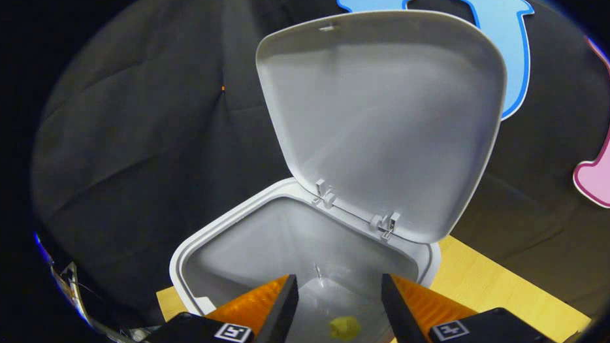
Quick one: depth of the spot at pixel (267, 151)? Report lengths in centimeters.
Depth: 66.4 cm.
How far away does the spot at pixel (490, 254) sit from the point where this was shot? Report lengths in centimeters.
About 31.2 cm from the camera.
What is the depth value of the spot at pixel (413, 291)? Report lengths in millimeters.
I'd estimate 92 mm.
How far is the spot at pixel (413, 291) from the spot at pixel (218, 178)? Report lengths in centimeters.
Around 93.0 cm, point to point.
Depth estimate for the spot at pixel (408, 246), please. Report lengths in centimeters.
About 16.4 cm from the camera.
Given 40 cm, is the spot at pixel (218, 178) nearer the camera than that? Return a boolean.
False
